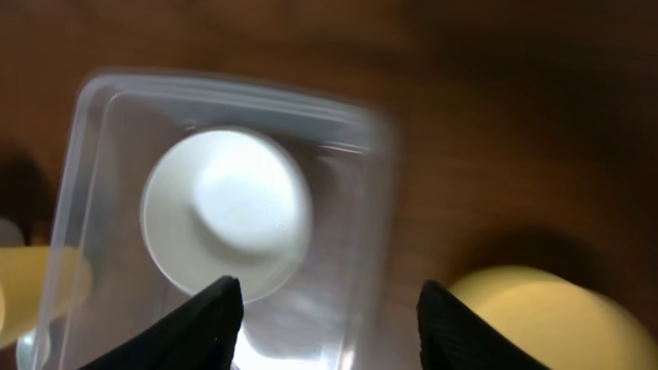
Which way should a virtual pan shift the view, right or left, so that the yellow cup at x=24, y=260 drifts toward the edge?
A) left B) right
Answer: B
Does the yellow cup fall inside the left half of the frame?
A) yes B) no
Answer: A
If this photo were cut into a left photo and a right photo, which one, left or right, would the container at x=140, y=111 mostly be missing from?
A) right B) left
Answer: A
